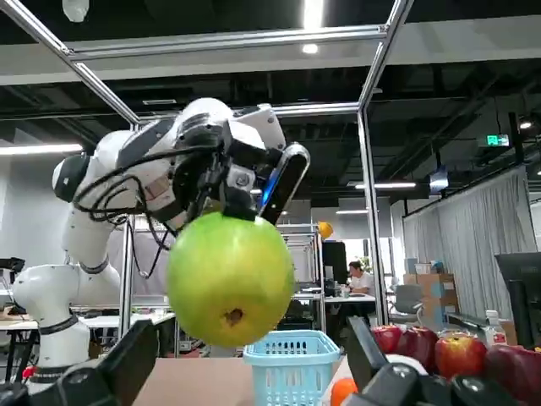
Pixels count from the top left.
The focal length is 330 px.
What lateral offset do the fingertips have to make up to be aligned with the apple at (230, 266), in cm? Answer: left by 1.7 cm
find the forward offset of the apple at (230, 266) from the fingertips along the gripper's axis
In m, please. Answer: about 0.044 m
